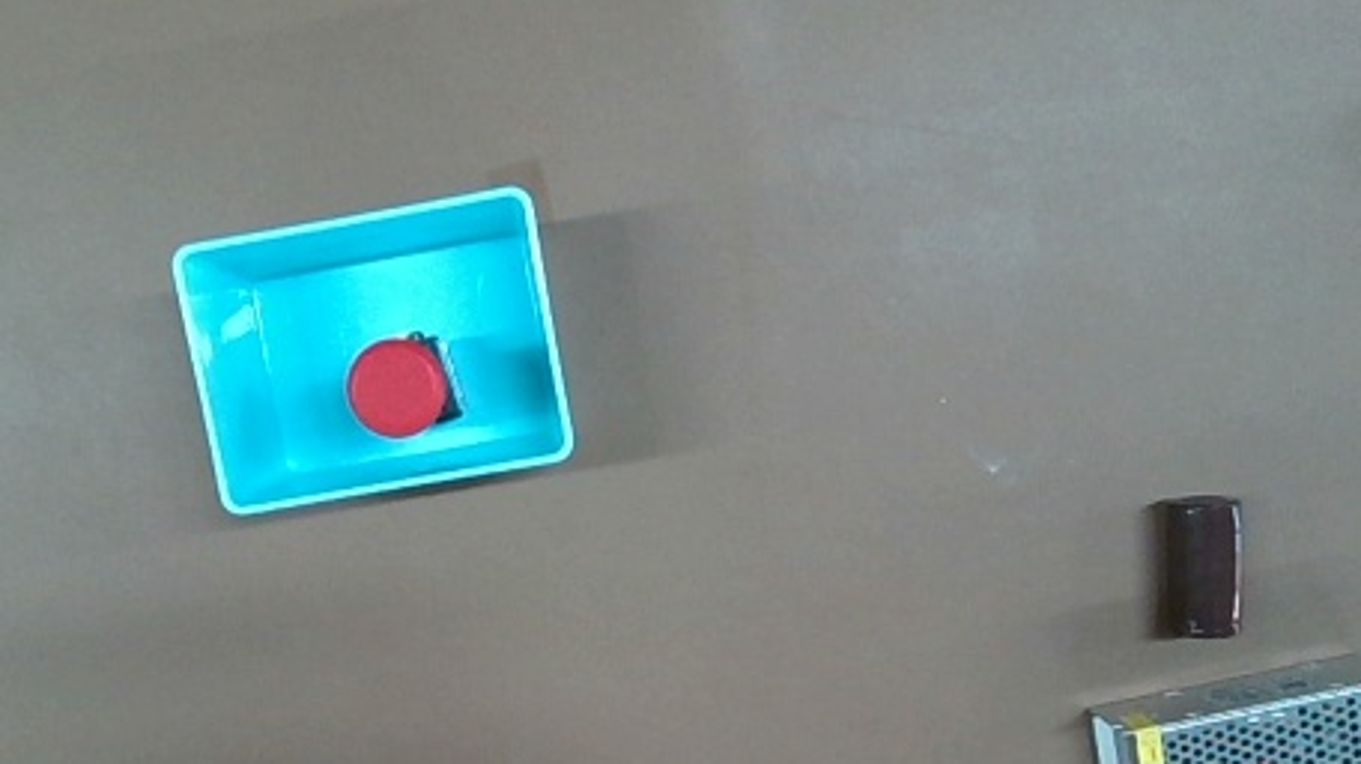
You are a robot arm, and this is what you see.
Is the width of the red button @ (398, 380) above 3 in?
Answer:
No.
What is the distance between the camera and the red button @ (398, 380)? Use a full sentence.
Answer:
The red button @ (398, 380) appears at a camera distance of 45.0 cm.
